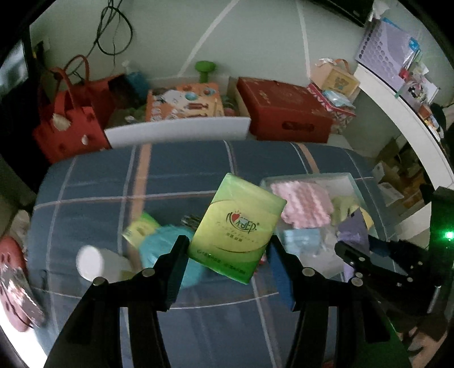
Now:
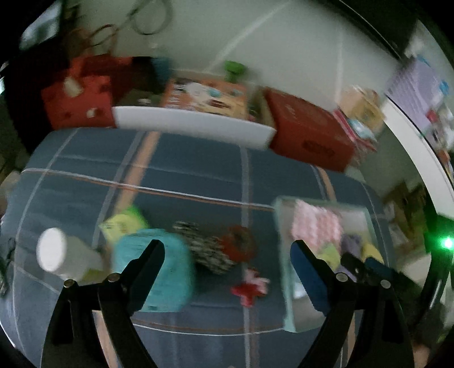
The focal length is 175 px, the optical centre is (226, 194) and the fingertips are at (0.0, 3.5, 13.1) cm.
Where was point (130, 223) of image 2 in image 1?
[145, 226]
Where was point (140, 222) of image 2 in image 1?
[153, 224]
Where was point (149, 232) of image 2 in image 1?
[163, 230]
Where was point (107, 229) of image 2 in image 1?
[128, 236]
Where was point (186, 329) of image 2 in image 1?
[208, 302]
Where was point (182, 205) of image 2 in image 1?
[184, 203]
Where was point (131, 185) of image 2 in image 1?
[139, 195]
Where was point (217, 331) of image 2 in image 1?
[233, 299]
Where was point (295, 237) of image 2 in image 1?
[282, 214]
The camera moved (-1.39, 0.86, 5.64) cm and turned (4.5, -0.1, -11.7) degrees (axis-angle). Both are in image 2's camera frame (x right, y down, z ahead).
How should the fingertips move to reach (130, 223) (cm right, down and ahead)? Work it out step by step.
Match in image 1: (145, 226)
Lens distortion: too large to triangulate
Depth by eye ≈ 21.8 cm
Right of the camera ≈ -13.5 cm
Down from the camera ≈ 4.0 cm
From the fingertips = (right, down, depth) − fingertips = (-13.5, 4.0, 21.8) − (0.0, 3.5, 13.1) = (-13.5, 0.5, 8.7) cm
Would the fingertips close on that exact spot? no
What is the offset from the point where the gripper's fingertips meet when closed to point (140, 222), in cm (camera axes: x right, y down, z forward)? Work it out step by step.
Match in image 1: (153, 224)
Lens distortion: small
Corrected for the turn = (153, 224) rotated by (-4.5, 0.1, 11.7) degrees = (146, 223)
Disparity in x = 146 − 140 = 6 px, too small to triangulate
Depth by eye ≈ 22.3 cm
Right of the camera ≈ -12.1 cm
Down from the camera ≈ 3.9 cm
From the fingertips = (right, down, depth) − fingertips = (-12.1, 3.9, 22.3) − (0.0, 3.5, 13.1) = (-12.1, 0.4, 9.2) cm
Would the fingertips close on that exact spot? no
